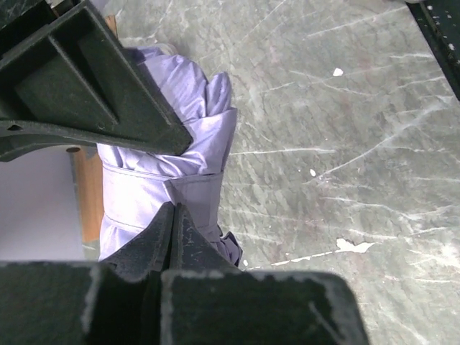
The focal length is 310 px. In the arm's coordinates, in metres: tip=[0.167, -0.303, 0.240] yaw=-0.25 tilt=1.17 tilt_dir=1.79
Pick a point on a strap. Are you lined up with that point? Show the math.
Strap: at (159, 180)
Where the gripper would land if lowered vertically: (207, 209)
Error right in the image: about -0.011 m
Error up in the image: about 0.016 m
Image right, in the arm's axes = (cos(yaw), sin(yaw)) = (cos(-0.25), sin(-0.25)) = (0.969, -0.247)
Image up, in the arm's axes = (-sin(yaw), cos(yaw)) = (0.247, 0.969)
Move = error right * image right + error up * image up = -0.011 * (0.969, -0.247) + 0.016 * (0.247, 0.969) = (-0.007, 0.018) m
New position = tip + move = (0.167, -0.303) + (-0.007, 0.018) = (0.160, -0.285) m
Length of the move = sqrt((-0.007)^2 + 0.018^2) = 0.019 m
Lined up (within 0.02 m)? 0.019 < 0.02, so yes
